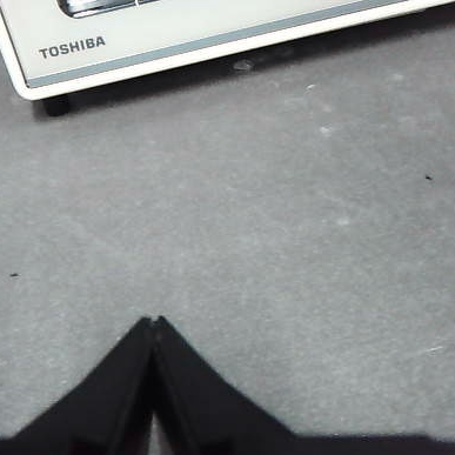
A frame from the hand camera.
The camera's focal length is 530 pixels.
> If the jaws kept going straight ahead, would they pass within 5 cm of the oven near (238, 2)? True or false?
False
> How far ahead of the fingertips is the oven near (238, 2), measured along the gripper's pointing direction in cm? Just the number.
26.9
